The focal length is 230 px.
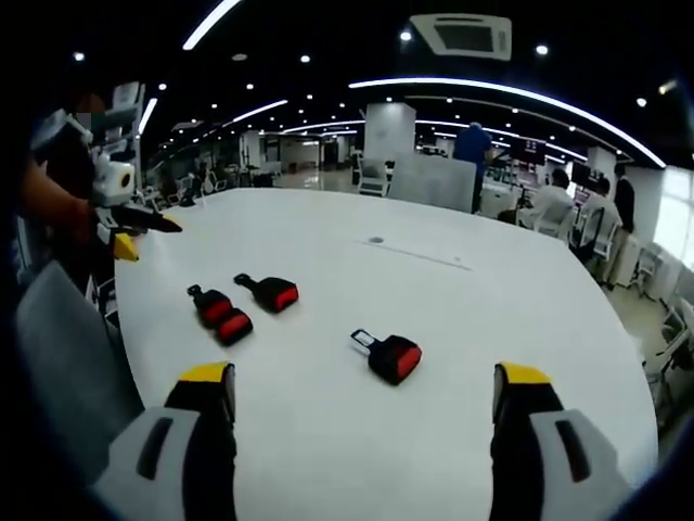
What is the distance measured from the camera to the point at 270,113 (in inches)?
196.14

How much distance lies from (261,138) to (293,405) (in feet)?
22.104

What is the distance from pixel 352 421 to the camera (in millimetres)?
183

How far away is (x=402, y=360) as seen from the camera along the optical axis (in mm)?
225

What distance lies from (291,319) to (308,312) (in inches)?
1.19

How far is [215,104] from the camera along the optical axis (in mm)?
3700

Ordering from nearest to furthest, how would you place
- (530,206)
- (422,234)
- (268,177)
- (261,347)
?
(261,347) → (422,234) → (530,206) → (268,177)

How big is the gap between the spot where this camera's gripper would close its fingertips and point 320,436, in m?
0.112

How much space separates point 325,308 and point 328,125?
655.8cm

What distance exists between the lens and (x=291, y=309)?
1.113ft

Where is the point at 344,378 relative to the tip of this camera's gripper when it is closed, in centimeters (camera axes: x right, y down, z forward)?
(-1.6, 6.4, 10.7)

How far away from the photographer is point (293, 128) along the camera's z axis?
216.30 inches

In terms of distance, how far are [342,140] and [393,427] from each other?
255.72 inches

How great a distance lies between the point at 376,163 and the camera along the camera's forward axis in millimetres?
2846

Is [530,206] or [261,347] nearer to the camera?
[261,347]

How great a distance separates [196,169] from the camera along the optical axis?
4586mm

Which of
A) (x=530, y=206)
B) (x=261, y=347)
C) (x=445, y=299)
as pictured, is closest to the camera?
(x=261, y=347)

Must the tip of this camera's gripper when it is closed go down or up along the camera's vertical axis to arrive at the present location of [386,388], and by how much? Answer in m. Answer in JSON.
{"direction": "down", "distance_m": 0.071}

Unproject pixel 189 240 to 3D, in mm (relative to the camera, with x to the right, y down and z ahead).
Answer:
(-551, -83, 612)

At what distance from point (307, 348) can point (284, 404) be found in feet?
0.276

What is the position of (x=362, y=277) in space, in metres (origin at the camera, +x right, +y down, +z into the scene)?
(0.015, 0.023, 0.432)

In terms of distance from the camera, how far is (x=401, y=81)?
3441mm

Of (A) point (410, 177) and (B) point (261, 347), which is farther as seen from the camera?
(A) point (410, 177)

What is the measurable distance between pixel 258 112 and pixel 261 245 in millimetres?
6298

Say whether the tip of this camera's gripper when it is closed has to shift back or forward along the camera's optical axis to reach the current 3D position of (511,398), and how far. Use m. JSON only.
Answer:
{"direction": "back", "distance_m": 0.060}

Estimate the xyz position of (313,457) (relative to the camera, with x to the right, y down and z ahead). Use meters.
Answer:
(-0.036, 0.170, 0.146)

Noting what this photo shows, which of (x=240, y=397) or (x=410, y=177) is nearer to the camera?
(x=240, y=397)
